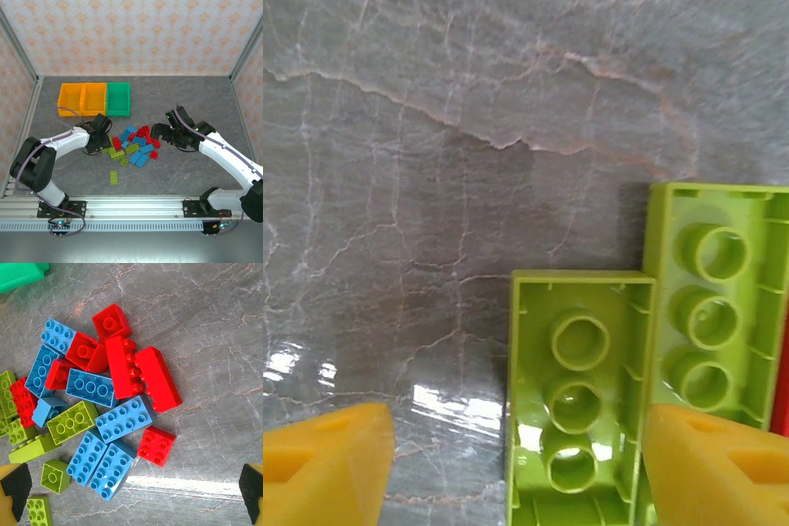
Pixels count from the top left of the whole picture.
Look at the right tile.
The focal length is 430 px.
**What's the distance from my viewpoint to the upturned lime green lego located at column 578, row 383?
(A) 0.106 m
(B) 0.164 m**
A

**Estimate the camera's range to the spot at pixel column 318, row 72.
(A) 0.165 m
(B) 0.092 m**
B

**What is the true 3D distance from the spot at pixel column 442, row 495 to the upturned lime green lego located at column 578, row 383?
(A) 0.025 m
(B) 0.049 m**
B

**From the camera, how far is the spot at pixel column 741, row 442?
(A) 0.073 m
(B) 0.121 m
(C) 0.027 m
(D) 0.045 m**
A

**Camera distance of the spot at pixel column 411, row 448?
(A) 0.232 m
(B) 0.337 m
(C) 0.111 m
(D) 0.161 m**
C

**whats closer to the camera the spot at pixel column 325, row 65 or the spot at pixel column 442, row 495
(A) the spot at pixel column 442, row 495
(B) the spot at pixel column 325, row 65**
B

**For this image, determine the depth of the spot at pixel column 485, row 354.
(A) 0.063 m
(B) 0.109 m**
B

